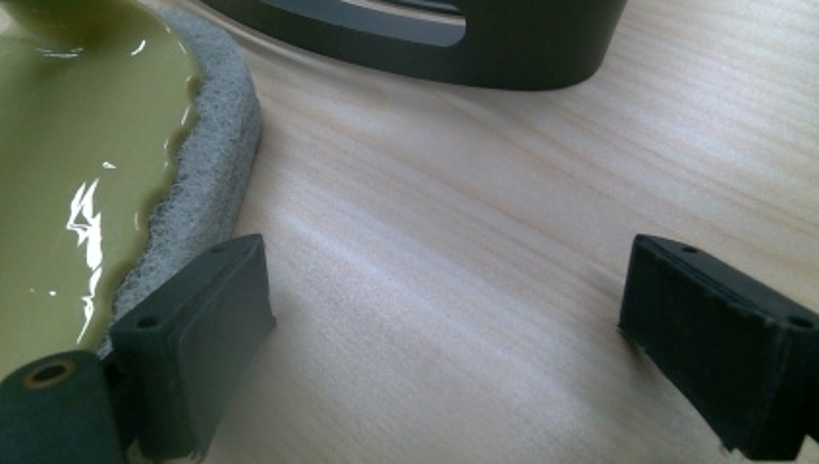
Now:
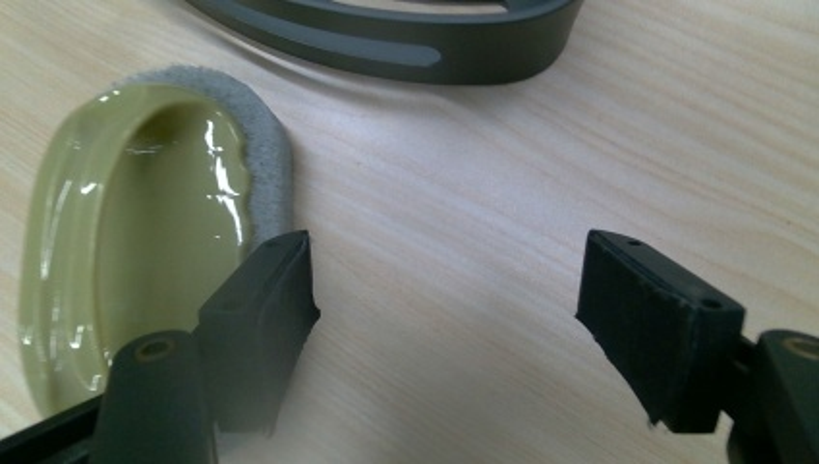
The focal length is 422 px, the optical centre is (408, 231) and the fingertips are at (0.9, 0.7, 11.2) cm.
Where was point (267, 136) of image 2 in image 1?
[232, 78]
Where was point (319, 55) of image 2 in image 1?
[319, 33]
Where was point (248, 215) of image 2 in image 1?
[175, 158]
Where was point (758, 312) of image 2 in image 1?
out of view
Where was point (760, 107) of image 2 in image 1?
out of view
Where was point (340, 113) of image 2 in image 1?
[332, 99]
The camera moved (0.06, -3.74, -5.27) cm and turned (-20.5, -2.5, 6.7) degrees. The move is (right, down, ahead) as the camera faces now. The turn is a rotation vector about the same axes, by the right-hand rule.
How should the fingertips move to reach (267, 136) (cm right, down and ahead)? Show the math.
Match in image 1: (232, 78)
Lens distortion: small
With the camera's turn undone = (232, 78) rotated by (20.5, 2.5, -6.7) degrees = (188, -94)
Disparity in y = -94 − 136 = -230 px
Pixels from centre = -94 − 231 = -325 px
Depth = (focal length × move down − pixels from centre × move ahead) ÷ disparity = (422 × (-3.74) − (-325) × (-5.27)) ÷ (-230) = (-1578.28 − 1712.75) ÷ (-230) = -3291.03 ÷ (-230) = 14.3 cm
Right of the camera = (x − centre x) × depth ÷ focal length = (267 − 408) × 14.3 ÷ 422 = -4.8 cm
Down from the camera = (y − centre y) × depth ÷ focal length = (136 − 231) × 14.3 ÷ 422 = -3.2 cm
From the fingertips = (right, down, depth) − fingertips = (-4.8, -3.2, 14.3) − (0.9, 0.7, 11.2) = (-5.7, -3.9, 3.1) cm
Between the fingers? no
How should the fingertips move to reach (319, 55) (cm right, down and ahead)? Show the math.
Match in image 1: (319, 33)
Lens distortion: small
With the camera's turn undone = (319, 33) rotated by (20.5, 2.5, -6.7) degrees = (277, -180)
Disparity in y = -180 − 55 = -235 px
Pixels from centre = -180 − 231 = -411 px
Depth = (focal length × move down − pixels from centre × move ahead) ÷ disparity = (422 × (-3.74) − (-411) × (-5.27)) ÷ (-235) = (-1578.28 − 2165.97) ÷ (-235) = -3744.25 ÷ (-235) = 15.9 cm
Right of the camera = (x − centre x) × depth ÷ focal length = (319 − 408) × 15.9 ÷ 422 = -3.4 cm
Down from the camera = (y − centre y) × depth ÷ focal length = (55 − 231) × 15.9 ÷ 422 = -6.6 cm
From the fingertips = (right, down, depth) − fingertips = (-3.4, -6.6, 15.9) − (0.9, 0.7, 11.2) = (-4.3, -7.3, 4.7) cm
Between the fingers? no
